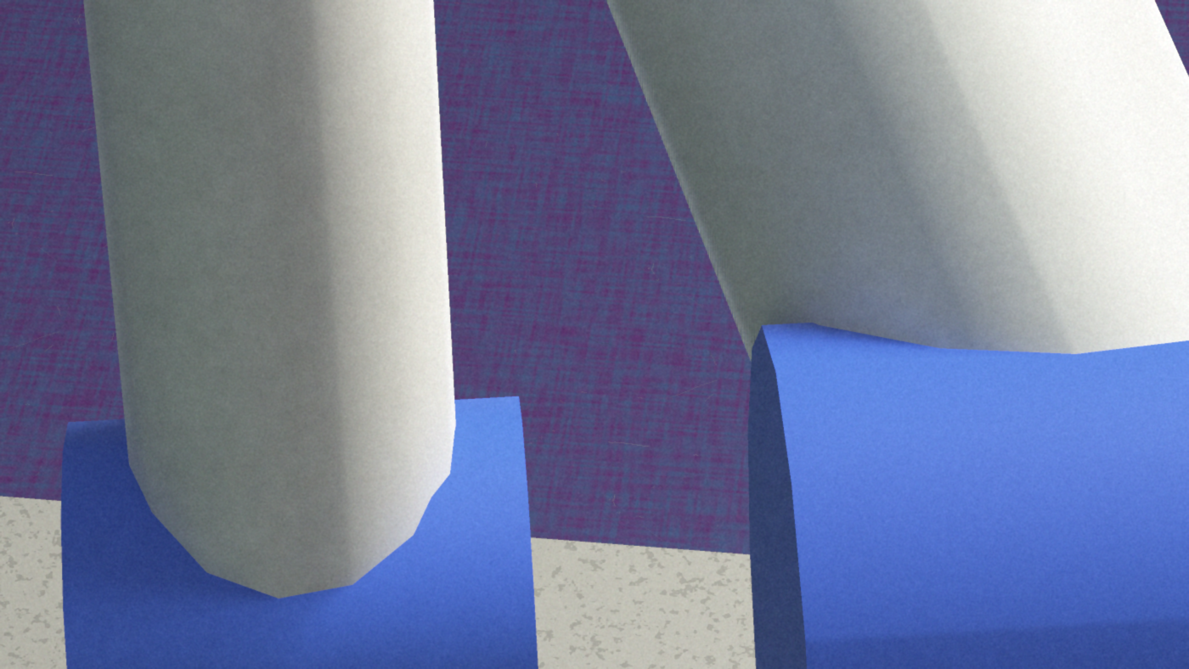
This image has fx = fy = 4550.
What's the camera depth reading for pixel <245, 318> in cm? Answer in JSON.
=> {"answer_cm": 83.2}
In three-dimensional space, how far apart are pixel <1017, 604> and pixel <261, 614> in cm? Answer in JSON.
=> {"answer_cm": 37.5}
Could you estimate how far pixel <261, 614> is from the camera in cm? Answer in JSON.
=> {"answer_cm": 86.5}
What's the depth of pixel <217, 123> in this frame in cm? Answer in JSON.
=> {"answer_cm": 81.2}
Camera distance of pixel <1017, 604> in cm? Answer in JSON.
=> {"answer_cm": 50.7}
From the camera, how far is pixel <734, 474> in cm? Answer in JSON.
=> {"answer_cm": 220.7}
If you measured from the camera, how much farther would pixel <312, 158> be than pixel <1170, 238> in cm? Answer in JSON.
=> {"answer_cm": 28.0}
